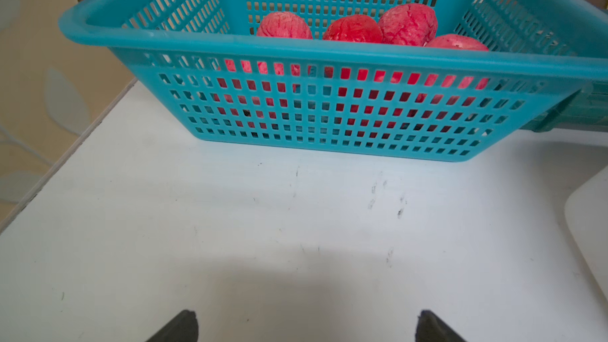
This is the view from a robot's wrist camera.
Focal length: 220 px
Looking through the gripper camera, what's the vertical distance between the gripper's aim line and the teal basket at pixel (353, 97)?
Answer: 7.3 cm up
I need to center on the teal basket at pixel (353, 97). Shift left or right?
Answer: right
